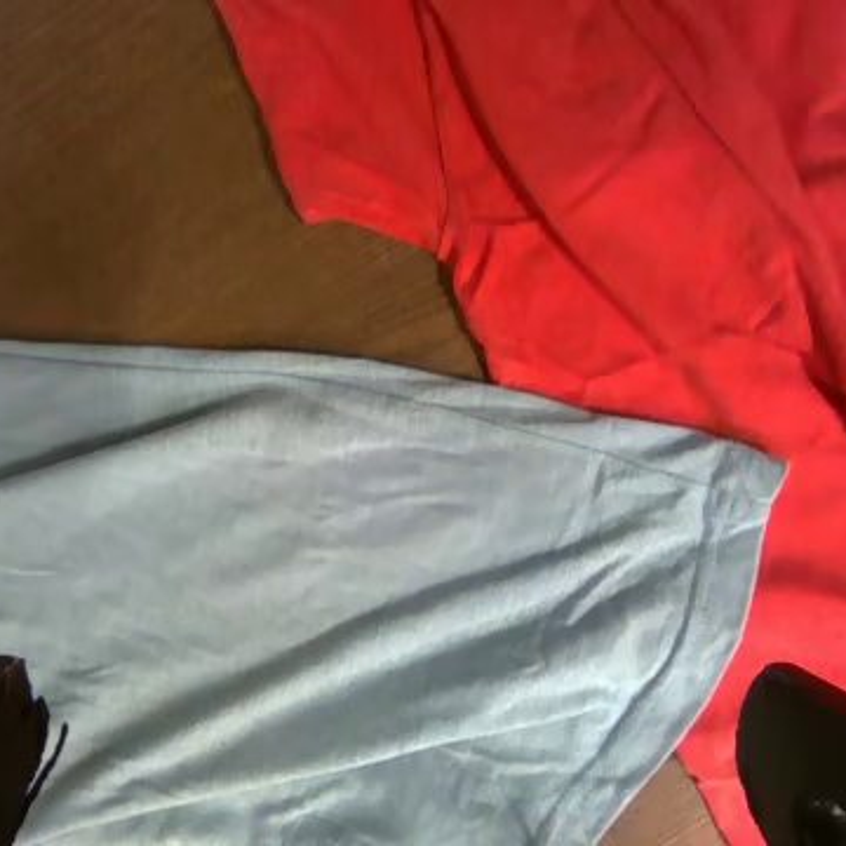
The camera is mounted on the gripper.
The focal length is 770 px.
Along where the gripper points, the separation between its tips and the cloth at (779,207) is twenty-two centimetres.
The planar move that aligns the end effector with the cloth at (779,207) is fifteen centimetres right and three centimetres up.
